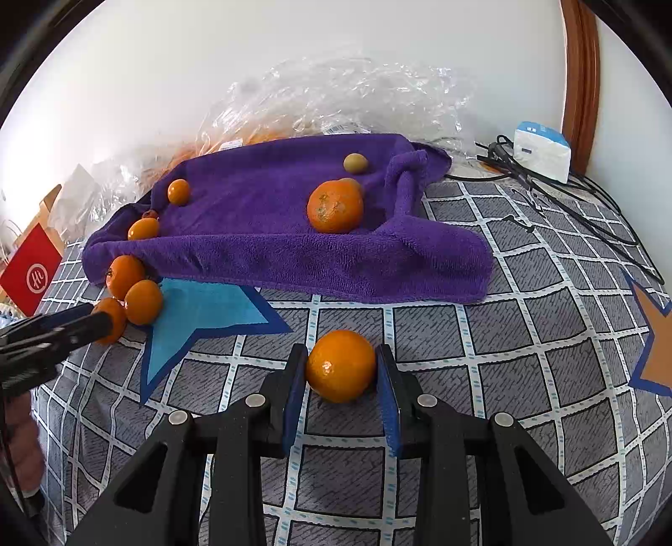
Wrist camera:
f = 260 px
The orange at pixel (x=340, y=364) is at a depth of 10.2 centimeters.
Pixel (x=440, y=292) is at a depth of 14.1 centimeters.
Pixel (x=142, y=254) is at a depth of 17.2 centimeters.
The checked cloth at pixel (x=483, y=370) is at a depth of 11.1 centimeters.
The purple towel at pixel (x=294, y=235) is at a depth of 13.9 centimeters.
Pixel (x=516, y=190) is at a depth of 21.9 centimeters.
